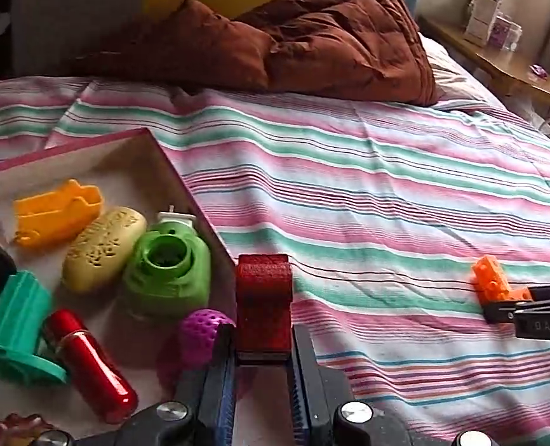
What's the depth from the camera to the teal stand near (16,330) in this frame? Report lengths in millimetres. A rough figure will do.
170mm.
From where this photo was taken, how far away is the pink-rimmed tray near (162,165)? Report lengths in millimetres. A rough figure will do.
312mm.
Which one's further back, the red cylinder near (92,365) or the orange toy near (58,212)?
The orange toy.
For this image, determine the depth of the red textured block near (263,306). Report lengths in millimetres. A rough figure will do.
113mm.
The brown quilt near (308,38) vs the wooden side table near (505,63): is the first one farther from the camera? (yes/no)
No.
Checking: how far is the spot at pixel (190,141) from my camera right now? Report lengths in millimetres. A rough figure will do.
389mm.
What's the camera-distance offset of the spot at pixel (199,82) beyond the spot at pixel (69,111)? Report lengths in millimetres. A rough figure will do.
86mm.
